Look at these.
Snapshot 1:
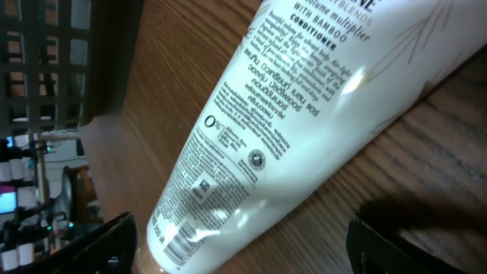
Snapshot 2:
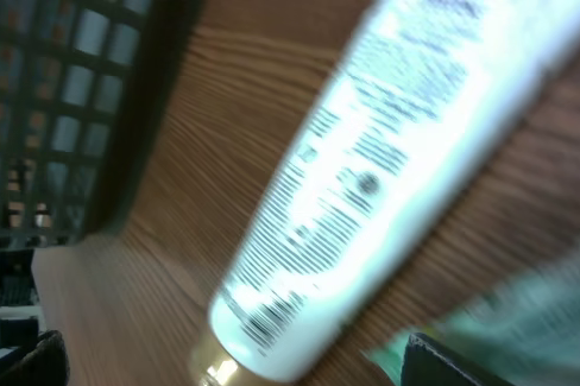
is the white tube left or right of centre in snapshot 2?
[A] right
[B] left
[A]
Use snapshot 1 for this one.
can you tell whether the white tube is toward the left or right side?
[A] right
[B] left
[A]
